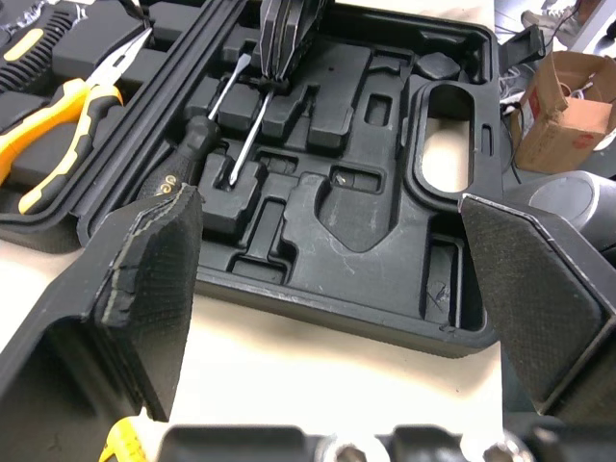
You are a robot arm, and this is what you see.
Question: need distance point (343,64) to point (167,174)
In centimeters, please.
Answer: 13.3 centimeters

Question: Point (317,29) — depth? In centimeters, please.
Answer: 25.0 centimeters

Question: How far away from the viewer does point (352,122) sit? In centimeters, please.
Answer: 22.4 centimeters

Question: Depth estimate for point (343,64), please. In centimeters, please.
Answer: 24.4 centimeters

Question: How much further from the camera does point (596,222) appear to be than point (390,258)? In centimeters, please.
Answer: 15.9 centimeters

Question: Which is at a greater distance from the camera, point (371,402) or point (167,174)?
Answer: point (167,174)

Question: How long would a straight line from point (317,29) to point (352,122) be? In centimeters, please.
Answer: 7.7 centimeters

